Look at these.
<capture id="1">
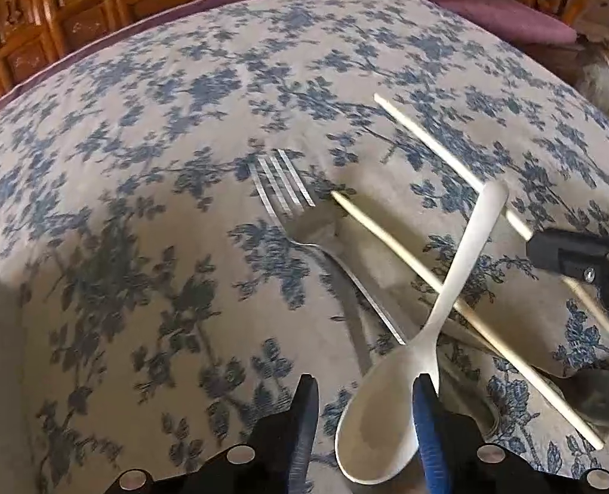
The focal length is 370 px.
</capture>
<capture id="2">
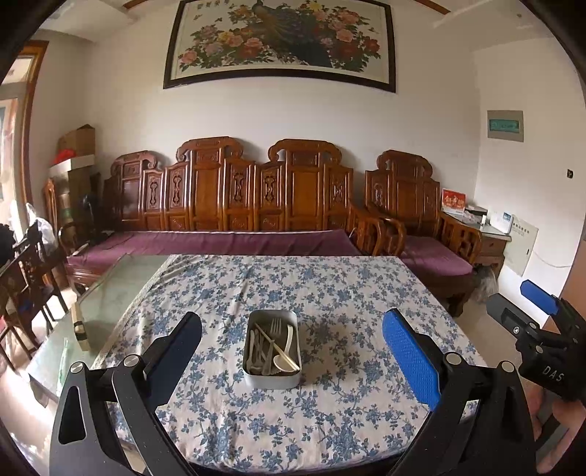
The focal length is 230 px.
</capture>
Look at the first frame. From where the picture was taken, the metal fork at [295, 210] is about twenty centimetres away.
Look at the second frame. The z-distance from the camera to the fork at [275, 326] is fifty-six centimetres.
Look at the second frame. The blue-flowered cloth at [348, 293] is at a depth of seventy-four centimetres.
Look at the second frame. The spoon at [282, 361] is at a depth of forty-five centimetres.
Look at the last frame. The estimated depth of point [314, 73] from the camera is one hundred twenty-five centimetres.
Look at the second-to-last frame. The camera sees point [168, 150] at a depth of twenty-five centimetres.
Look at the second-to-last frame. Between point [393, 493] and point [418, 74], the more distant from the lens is point [418, 74].
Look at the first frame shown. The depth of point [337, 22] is thirty-eight centimetres.
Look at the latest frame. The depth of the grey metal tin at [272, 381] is thirty-nine centimetres.
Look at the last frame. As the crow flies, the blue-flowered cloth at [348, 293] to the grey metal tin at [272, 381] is forty-three centimetres.
